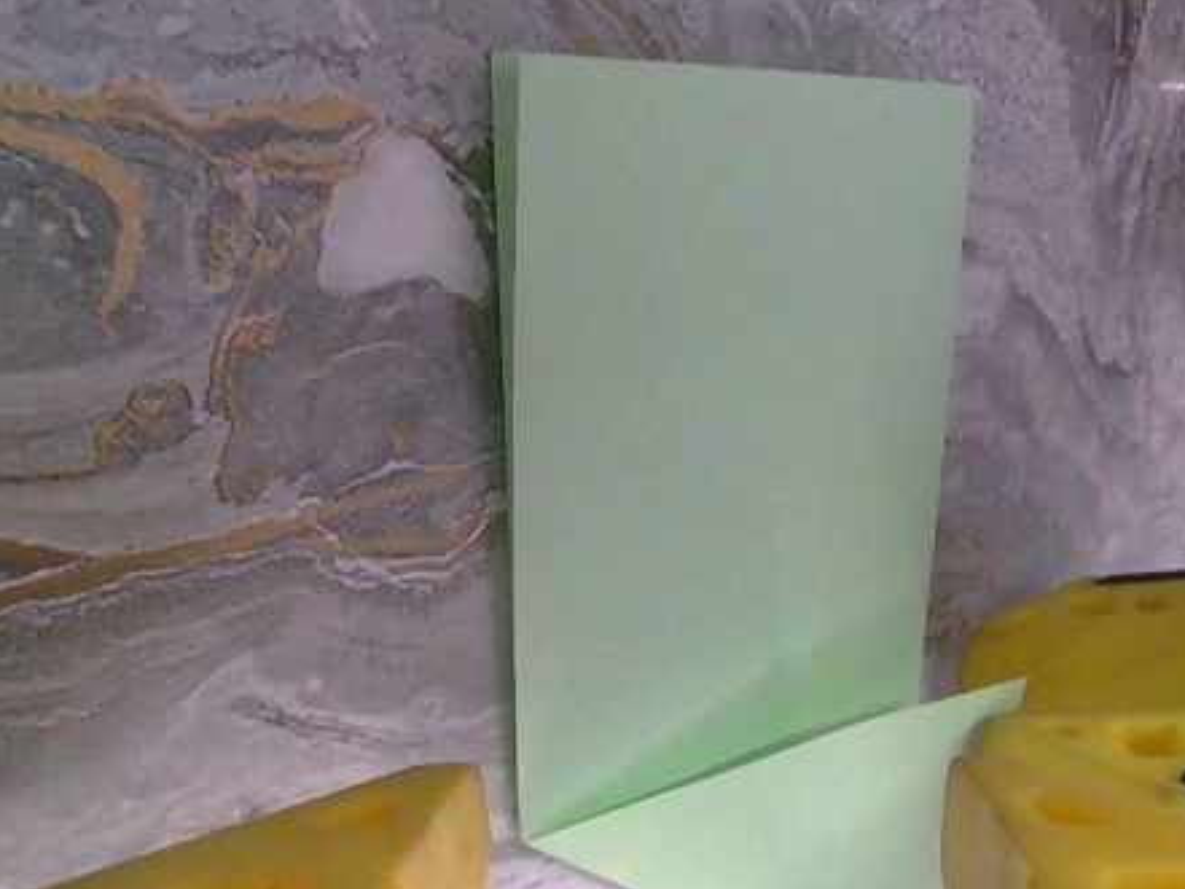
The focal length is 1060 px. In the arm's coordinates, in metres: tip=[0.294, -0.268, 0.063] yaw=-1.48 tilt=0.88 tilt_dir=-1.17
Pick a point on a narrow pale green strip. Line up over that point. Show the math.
Narrow pale green strip: pixel (724, 425)
Where the gripper would land: (398, 664)
Error right in the image: about 0.055 m
Error up in the image: about 0.020 m
Image right, in the arm's axes = (cos(yaw), sin(yaw)) = (cos(-1.48), sin(-1.48)) = (0.091, -0.996)
Image up, in the arm's axes = (-sin(yaw), cos(yaw)) = (0.996, 0.091)
Move = error right * image right + error up * image up = 0.055 * (0.091, -0.996) + 0.020 * (0.996, 0.091) = (0.025, -0.053) m
Goal = tip + move = (0.294, -0.268) + (0.025, -0.053) = (0.319, -0.321) m
Distance to move = sqrt(0.025^2 + (-0.053)^2) = 0.059 m
Lined up to begin with (within 0.02 m)? 0.059 >= 0.02, so no
